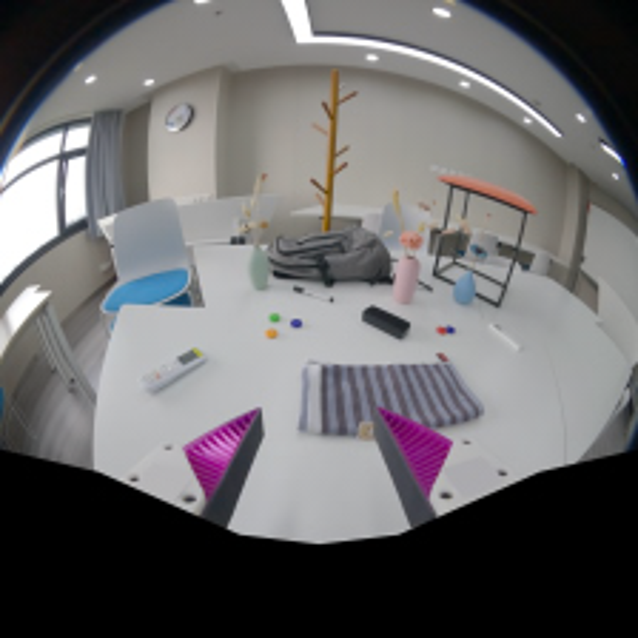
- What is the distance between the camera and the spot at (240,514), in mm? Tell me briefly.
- The spot at (240,514) sits about 249 mm away.
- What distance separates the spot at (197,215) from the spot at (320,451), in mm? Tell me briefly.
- It comes to 1663 mm.
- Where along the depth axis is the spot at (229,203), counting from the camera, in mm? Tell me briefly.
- Estimated at 1472 mm.
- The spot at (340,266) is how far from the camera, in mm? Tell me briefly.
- Approximately 841 mm.
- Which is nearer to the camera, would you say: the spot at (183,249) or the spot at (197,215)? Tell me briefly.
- The closer one is the spot at (183,249).
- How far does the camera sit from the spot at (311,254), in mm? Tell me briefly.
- Maybe 846 mm.
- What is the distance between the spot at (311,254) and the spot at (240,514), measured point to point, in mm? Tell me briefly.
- ~777 mm
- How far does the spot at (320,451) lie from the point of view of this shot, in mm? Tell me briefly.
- Approximately 357 mm.
